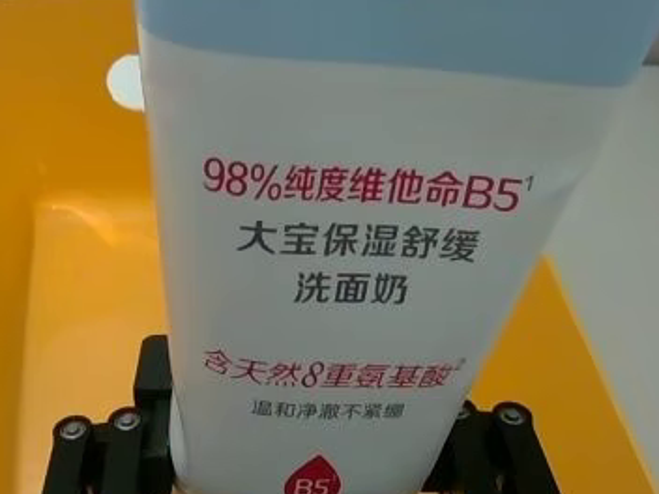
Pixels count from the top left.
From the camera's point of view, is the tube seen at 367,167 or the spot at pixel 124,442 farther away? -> the spot at pixel 124,442
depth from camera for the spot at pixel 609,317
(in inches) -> 14.8 inches
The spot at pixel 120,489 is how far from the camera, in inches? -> 5.2 inches
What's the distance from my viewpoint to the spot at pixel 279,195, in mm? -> 91 millimeters
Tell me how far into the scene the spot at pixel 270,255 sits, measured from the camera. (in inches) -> 3.8 inches
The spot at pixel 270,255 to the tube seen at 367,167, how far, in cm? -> 1.7 centimeters
